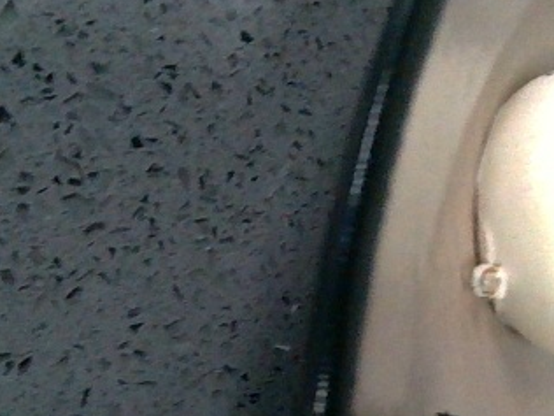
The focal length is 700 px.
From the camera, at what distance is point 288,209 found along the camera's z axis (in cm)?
13.0

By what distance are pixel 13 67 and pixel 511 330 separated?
10.8 cm

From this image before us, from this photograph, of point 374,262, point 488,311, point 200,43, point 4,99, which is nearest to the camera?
point 374,262

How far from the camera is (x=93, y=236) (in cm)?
10.1

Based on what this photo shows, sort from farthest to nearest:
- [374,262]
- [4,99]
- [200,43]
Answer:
[200,43]
[4,99]
[374,262]

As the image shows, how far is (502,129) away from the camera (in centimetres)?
12.3

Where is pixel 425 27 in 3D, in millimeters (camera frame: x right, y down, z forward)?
(15, -18, 71)

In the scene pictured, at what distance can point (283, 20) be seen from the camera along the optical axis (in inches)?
5.11

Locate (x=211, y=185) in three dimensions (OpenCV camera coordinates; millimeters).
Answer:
(-11, -4, 117)

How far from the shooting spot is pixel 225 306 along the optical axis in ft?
0.389

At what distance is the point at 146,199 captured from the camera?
0.353 feet

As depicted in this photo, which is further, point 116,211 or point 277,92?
point 277,92

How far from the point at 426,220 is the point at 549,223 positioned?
0.035 meters

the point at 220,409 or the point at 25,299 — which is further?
the point at 220,409

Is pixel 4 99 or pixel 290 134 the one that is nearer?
pixel 4 99

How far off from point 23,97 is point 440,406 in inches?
3.39

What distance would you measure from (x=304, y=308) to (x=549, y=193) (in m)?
0.049

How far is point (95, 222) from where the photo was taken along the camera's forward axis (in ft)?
0.331

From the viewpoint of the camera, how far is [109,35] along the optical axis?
10.4 centimetres

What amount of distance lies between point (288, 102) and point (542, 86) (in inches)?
1.78

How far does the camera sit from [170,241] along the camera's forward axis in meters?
0.111

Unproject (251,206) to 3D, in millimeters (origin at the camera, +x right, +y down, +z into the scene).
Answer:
(-4, 0, 123)
